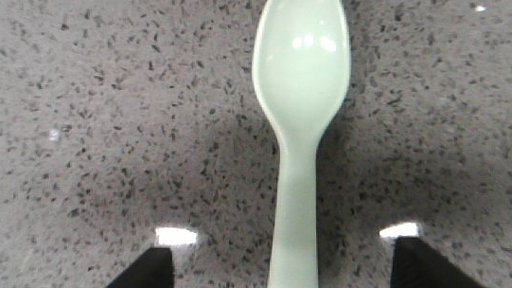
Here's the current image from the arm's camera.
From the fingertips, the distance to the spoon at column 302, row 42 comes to 80 mm.
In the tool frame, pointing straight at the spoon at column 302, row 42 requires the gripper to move up.
